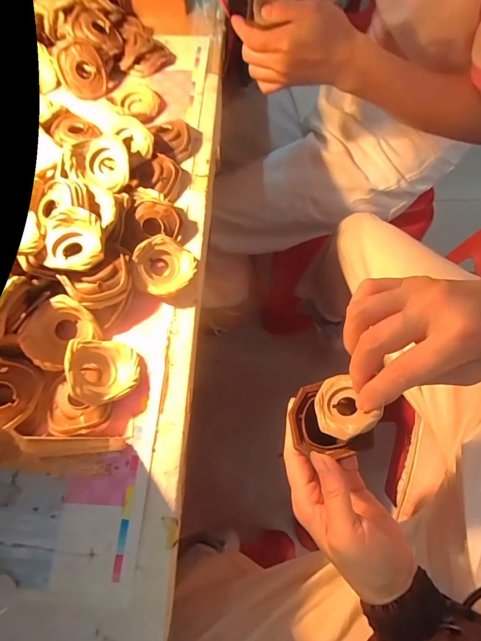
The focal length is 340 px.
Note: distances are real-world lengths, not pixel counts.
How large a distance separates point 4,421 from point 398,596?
0.927 feet

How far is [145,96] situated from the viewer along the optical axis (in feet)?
1.184

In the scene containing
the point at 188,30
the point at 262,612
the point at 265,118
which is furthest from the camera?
the point at 265,118

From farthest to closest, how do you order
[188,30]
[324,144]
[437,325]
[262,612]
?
[324,144], [188,30], [262,612], [437,325]

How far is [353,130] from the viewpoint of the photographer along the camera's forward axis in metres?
0.544

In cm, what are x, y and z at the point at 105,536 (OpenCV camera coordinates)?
(-8.8, 14.2, 22.1)

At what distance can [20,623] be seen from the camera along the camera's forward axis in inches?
8.19

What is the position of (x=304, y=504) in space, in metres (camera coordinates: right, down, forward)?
(0.048, 0.139, 0.252)

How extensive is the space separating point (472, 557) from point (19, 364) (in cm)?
36.9

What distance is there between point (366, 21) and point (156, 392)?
63.9 cm

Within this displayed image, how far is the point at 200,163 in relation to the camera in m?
0.337

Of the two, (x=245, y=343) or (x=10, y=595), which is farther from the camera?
(x=245, y=343)

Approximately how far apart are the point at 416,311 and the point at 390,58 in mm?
314

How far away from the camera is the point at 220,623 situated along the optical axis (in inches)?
10.93

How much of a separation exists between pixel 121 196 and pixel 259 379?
0.769 metres

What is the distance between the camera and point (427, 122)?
411 millimetres

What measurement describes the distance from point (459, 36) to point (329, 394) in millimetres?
409

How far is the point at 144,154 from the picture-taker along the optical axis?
314 mm

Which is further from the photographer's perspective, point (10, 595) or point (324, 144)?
point (324, 144)

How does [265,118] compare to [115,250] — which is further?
[265,118]

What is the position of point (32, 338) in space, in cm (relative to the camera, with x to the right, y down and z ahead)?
(-14.8, 1.3, 24.7)

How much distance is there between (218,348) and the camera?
1.008 metres

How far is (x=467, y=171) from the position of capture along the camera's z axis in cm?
104.5
